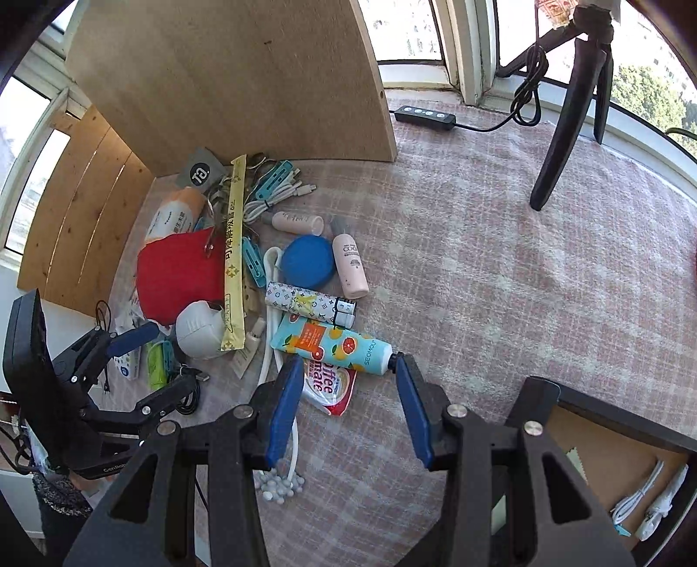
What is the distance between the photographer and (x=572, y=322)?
15.9cm

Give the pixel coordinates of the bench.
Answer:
(500, 271)

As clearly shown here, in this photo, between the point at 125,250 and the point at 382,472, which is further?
the point at 125,250

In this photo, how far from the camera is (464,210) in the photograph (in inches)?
8.31

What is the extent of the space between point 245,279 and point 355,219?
0.127m

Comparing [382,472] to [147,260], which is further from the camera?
[147,260]

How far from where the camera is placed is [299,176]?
28.5cm

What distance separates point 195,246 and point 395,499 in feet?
1.033

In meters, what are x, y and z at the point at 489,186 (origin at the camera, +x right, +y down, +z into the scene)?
(0.128, -0.096, 0.208)

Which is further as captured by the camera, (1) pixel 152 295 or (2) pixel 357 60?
(1) pixel 152 295

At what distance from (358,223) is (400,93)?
0.637 feet

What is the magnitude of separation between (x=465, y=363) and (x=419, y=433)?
12.7 cm

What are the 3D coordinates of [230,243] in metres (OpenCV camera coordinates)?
(-0.118, -0.048, 0.247)

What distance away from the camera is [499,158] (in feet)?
0.687

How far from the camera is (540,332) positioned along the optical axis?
0.551 feet

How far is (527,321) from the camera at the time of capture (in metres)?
0.174

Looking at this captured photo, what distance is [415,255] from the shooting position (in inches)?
8.59

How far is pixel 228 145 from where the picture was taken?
0.300 m
